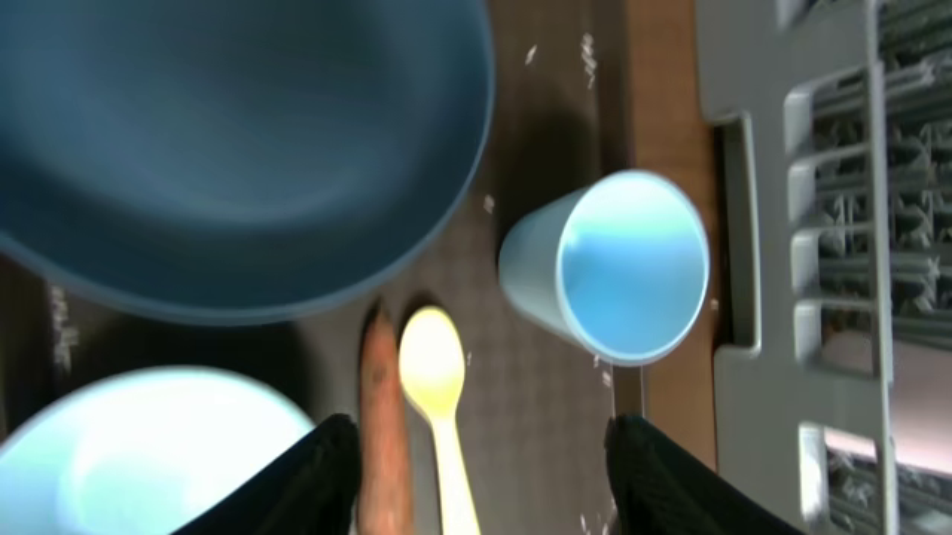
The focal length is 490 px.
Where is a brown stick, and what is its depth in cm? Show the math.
Position in the image: (384, 510)
Edges: (360, 419), (403, 419)
Apparent span = 403 - 360 = 43 px
Actual span ≈ 2.0 cm
Distance from the camera = focal length × actual span / apparent span = 490 × 2.0 / 43 = 22.8 cm
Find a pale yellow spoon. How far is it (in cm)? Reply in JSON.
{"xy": [432, 349], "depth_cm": 24.1}
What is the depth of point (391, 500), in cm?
22.2
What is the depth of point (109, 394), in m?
0.168
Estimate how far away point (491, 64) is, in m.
0.208
